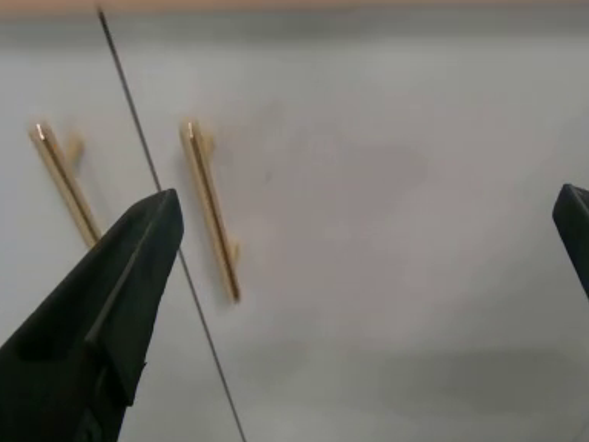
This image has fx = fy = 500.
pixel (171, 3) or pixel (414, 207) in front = pixel (171, 3)
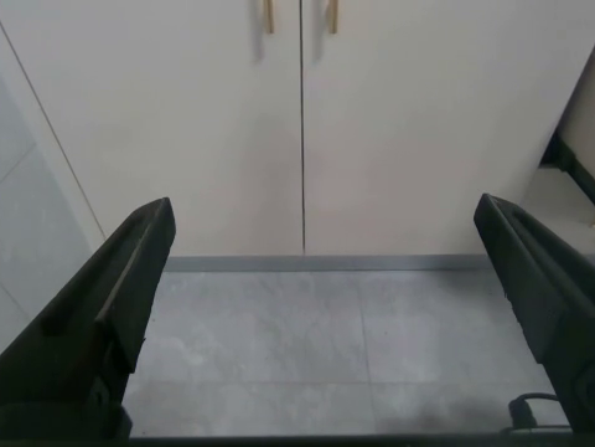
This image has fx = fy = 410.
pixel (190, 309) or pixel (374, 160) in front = pixel (374, 160)
